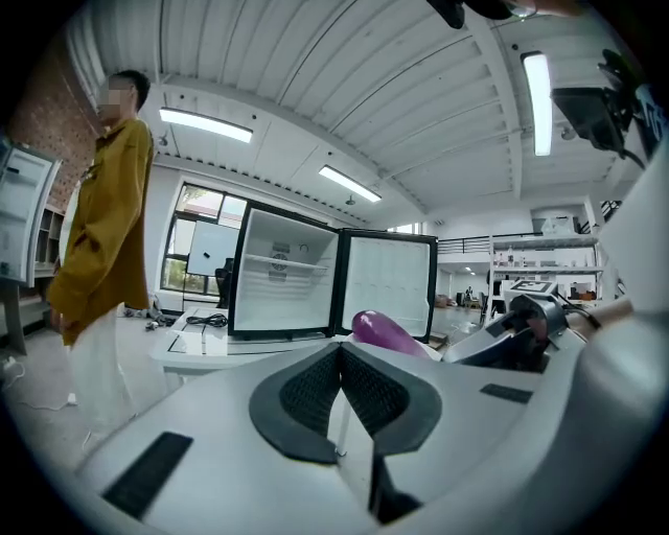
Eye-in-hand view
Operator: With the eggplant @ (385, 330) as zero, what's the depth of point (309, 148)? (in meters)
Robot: The depth offset of point (309, 148) relative to the eggplant @ (385, 330) is 1.84 m.
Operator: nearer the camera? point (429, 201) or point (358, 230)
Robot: Looking at point (429, 201) and point (358, 230), what sits nearer the lens is point (358, 230).
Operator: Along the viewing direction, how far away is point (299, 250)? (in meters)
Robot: The distance from the camera to point (299, 250) is 0.82 m.
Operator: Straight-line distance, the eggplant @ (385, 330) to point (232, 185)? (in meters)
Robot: Taking depth into account, the eggplant @ (385, 330) and point (232, 185) are 3.77 m apart.
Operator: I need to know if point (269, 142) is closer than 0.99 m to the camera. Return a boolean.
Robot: False
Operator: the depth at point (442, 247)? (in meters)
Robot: Point (442, 247) is at a depth of 3.97 m.
